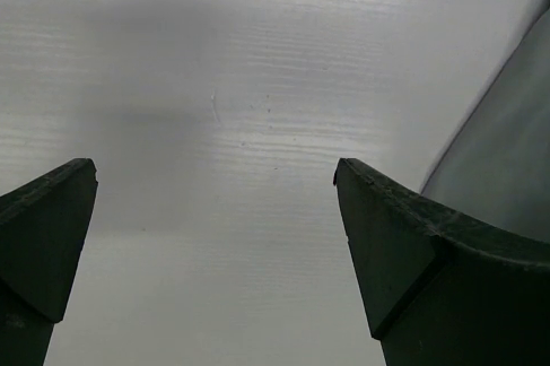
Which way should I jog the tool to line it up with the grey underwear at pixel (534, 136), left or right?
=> right
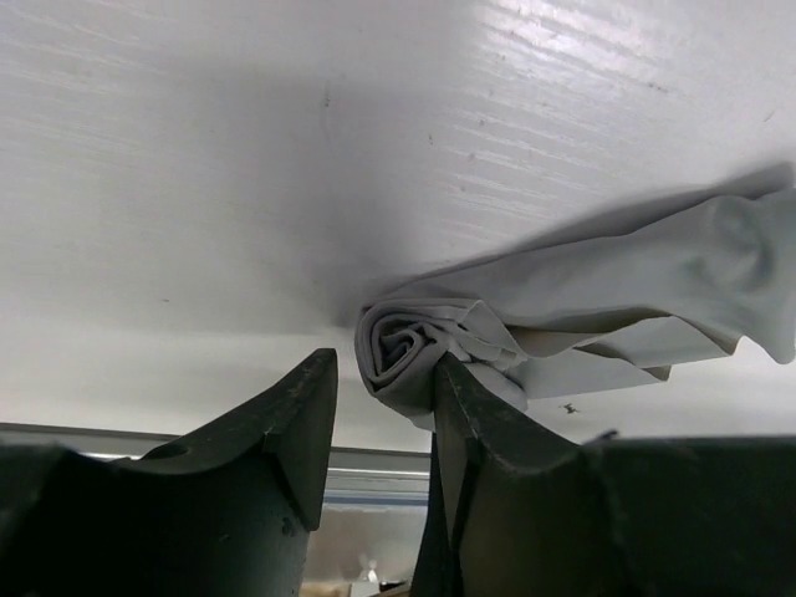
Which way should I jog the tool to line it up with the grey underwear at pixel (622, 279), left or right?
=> right
